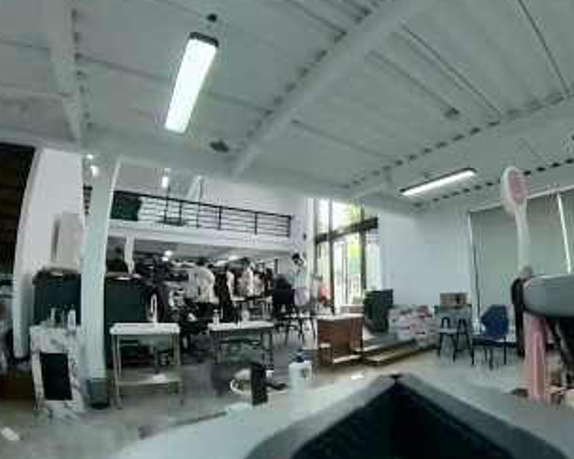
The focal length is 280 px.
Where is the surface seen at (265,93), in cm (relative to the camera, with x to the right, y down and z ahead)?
(-24.6, -124.4, 259.0)

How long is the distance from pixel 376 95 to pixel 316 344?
400.2 centimetres

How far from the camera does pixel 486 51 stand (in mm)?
1609

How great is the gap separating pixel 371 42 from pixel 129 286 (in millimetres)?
3542

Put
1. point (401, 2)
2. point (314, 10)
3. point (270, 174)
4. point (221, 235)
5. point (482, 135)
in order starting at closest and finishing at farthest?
1. point (401, 2)
2. point (314, 10)
3. point (482, 135)
4. point (270, 174)
5. point (221, 235)

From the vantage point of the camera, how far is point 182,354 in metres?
3.73

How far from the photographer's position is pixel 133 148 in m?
3.42

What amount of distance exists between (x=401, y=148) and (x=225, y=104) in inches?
83.21

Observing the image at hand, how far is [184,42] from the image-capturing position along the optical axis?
2.01 m

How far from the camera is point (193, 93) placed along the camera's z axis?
213.7 cm

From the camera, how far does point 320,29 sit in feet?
5.89

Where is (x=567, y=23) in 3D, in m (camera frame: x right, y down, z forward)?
(1.776, -1.522, 1.085)

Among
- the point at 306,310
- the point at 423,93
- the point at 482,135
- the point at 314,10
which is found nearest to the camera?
the point at 314,10

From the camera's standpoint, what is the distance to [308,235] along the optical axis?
5.73 meters

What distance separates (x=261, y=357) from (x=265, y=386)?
308.7 centimetres

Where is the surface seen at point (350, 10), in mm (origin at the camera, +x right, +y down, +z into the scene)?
(314, -1439, 1593)

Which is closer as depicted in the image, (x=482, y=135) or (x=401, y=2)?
(x=401, y=2)

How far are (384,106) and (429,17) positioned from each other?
3.595 ft

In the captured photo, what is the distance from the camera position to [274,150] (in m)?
3.69

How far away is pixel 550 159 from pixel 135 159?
559.1 centimetres

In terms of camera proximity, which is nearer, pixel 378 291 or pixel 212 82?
pixel 212 82

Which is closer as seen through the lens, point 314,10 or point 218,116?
point 314,10

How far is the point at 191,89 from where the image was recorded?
2.09 metres
